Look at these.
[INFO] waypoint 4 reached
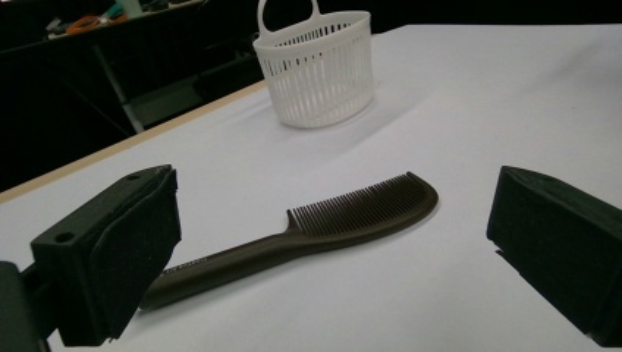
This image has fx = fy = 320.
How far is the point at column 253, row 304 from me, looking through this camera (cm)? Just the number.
18.5
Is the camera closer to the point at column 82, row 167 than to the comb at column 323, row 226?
no
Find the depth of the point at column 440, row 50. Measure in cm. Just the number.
51.0
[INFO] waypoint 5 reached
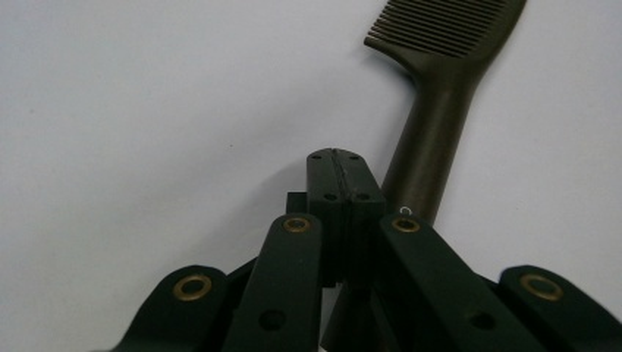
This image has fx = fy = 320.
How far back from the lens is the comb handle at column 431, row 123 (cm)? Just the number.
11.0
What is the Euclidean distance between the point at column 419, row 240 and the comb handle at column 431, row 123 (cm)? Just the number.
5.8
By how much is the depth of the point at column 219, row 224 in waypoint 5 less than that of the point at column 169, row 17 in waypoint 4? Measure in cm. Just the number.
95.1
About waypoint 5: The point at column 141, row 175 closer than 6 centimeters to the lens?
no
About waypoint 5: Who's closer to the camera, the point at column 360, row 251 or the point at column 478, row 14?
point at column 360, row 251
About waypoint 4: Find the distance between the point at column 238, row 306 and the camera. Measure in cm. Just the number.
18.5
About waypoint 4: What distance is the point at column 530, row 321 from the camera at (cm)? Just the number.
14.9
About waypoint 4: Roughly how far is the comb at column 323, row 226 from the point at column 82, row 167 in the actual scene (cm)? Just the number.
33.7
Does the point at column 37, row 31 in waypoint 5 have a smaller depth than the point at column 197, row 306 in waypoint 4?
yes
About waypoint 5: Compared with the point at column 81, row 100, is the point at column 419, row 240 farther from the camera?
no
